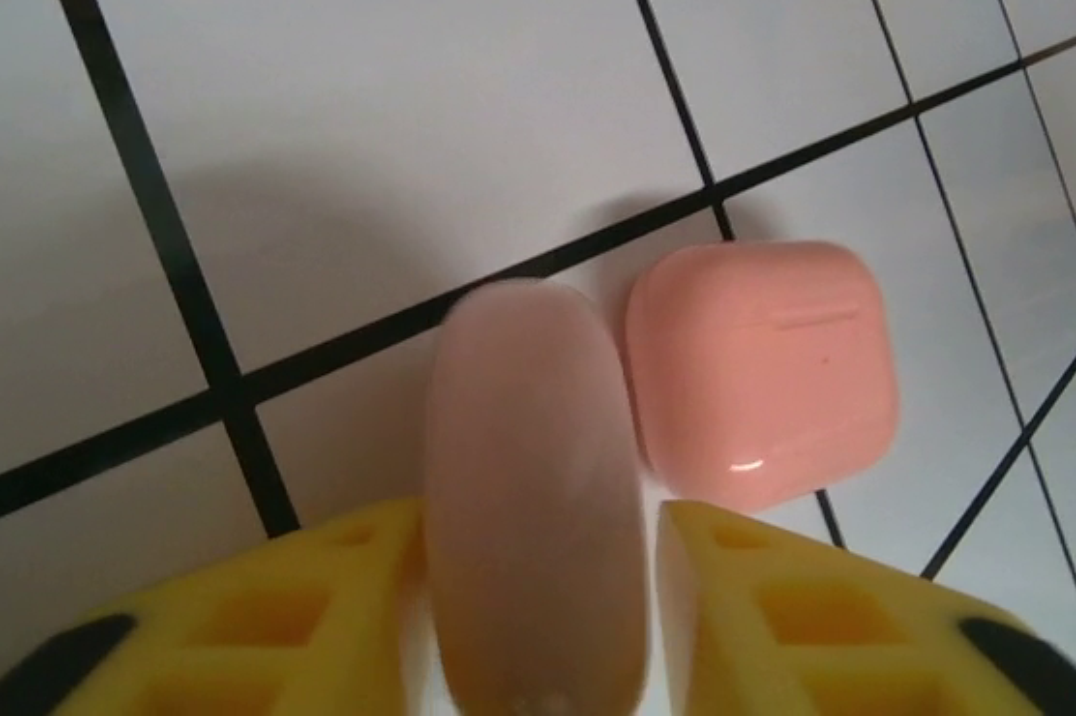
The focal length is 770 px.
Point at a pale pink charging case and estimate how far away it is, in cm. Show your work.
Position in the image: (755, 339)
Edge pixels: (740, 245), (783, 500)
Span in the image = √((783 − 740)² + (500 − 245)²) = 259 px
Physical span ≈ 4.2 cm
Depth = focal length × physical span / span in the image = 770 × 4.2 / 259 = 12.5 cm
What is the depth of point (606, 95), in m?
0.141
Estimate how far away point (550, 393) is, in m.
0.078
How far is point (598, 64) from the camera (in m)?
0.141
